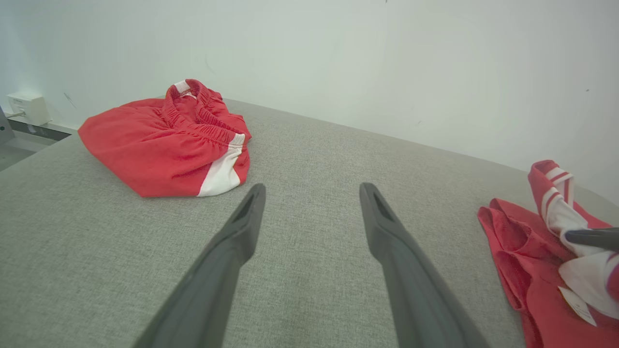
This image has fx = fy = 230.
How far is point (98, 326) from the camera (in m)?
0.141
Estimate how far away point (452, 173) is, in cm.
36.8
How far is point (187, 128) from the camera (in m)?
0.249
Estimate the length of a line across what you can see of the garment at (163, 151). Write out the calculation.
Physical size ~ 15.9 cm
Edges: (113, 172), (243, 120)
Size in pixels = sqrt((243 - 113)**2 + (172 - 120)**2) = 140 px
